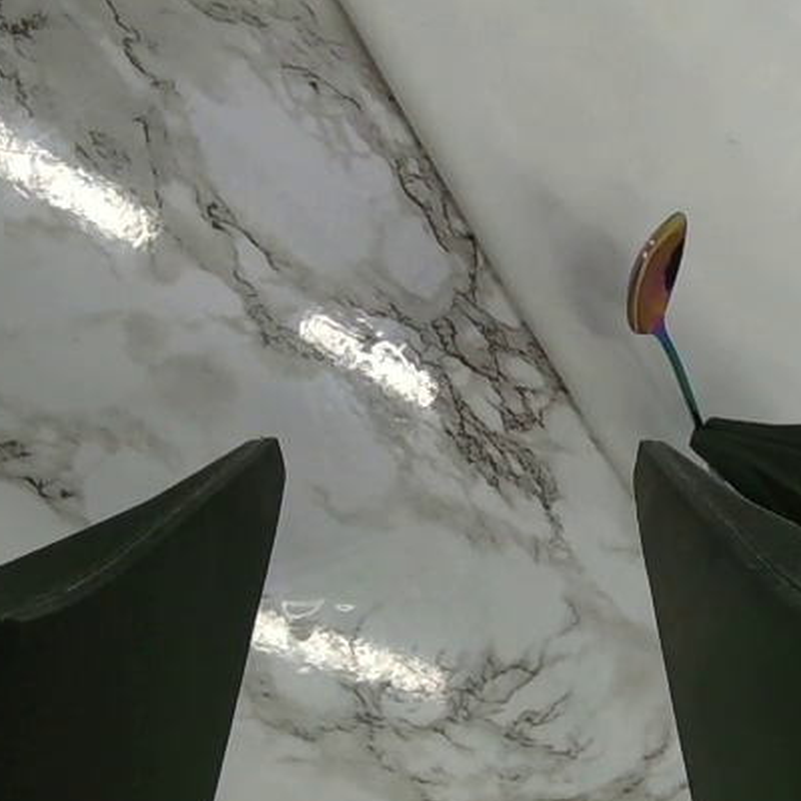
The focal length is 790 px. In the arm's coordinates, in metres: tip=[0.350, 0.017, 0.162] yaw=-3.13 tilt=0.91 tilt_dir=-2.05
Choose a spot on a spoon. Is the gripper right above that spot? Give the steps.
Spoon: pixel (655, 269)
Spot straight below the gripper: (257, 376)
Offset right in the image ≈ 0.128 m
Offset up in the image ≈ 0.037 m
Image right, in the arm's axes = (cos(yaw), sin(yaw)) = (cos(-3.13), sin(-3.13)) = (-1.000, -0.012)
Image up, in the arm's axes = (-sin(yaw), cos(yaw)) = (0.012, -1.000)
Move = offset right × image right + offset up × image up = 0.128 × (-1.000, -0.012) + 0.037 × (0.012, -1.000) = (-0.128, -0.039) m
Target = tip + move = (0.350, 0.017) + (-0.128, -0.039) = (0.222, -0.022) m
Distance to move = √((-0.128)² + (-0.039)²) = 0.134 m
Lined up (within 0.02 m)? 0.134 ≥ 0.02, so no
